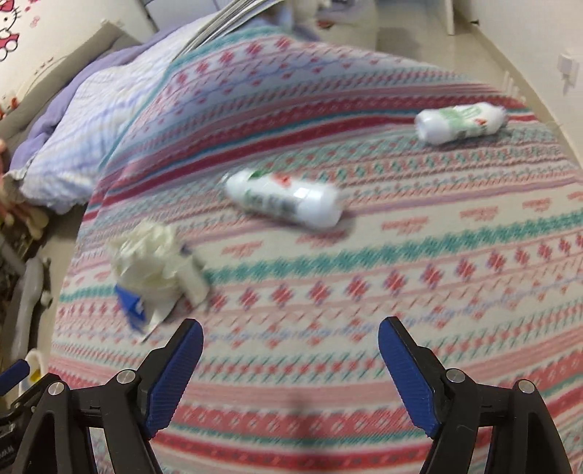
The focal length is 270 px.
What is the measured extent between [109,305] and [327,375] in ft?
0.841

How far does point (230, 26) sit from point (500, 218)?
32.3 cm

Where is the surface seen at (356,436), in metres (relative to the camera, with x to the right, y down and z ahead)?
(0.040, 0.121, 0.140)

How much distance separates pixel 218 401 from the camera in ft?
0.571

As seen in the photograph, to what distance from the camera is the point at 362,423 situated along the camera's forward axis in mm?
143

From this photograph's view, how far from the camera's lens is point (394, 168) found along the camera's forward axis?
0.240 m

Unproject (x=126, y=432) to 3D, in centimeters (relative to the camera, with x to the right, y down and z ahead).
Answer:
(-3.6, 3.9, 3.9)

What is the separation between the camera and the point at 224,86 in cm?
22.8

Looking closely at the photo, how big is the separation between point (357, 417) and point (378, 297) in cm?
8.5

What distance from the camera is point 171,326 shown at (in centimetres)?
22.0

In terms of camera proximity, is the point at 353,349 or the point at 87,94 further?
the point at 87,94

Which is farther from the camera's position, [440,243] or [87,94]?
[87,94]

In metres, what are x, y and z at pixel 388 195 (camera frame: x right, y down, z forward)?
(0.084, -0.046, 0.226)

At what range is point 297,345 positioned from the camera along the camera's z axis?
184 millimetres

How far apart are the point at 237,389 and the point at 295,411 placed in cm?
4.6

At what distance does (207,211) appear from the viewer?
0.277 m

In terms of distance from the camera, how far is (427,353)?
70mm

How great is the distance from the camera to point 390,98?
256 millimetres

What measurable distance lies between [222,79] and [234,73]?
0.014 m

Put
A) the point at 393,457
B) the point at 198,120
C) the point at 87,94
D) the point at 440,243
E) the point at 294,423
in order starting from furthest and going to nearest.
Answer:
the point at 87,94
the point at 198,120
the point at 440,243
the point at 294,423
the point at 393,457

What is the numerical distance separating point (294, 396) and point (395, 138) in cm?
25.8

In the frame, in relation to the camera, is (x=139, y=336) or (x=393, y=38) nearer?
(x=139, y=336)

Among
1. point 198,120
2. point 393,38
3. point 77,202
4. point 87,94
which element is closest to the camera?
point 198,120
